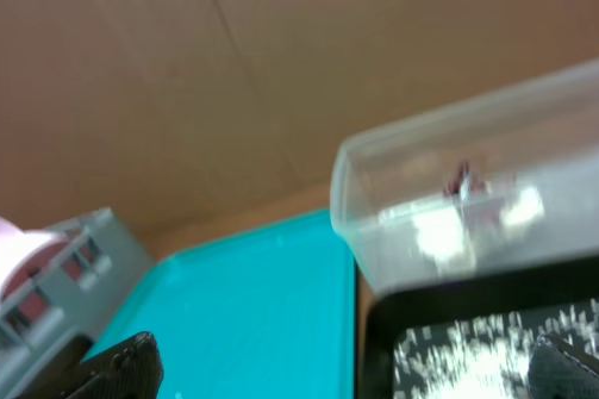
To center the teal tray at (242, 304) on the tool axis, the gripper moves 11.2 cm to the left and 19.5 cm down.
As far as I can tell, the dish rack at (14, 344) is 38.3 cm from the camera.
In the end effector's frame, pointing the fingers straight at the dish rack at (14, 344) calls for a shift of 33.0 cm to the left and 20.8 cm down.
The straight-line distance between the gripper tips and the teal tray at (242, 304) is 35.1 cm.
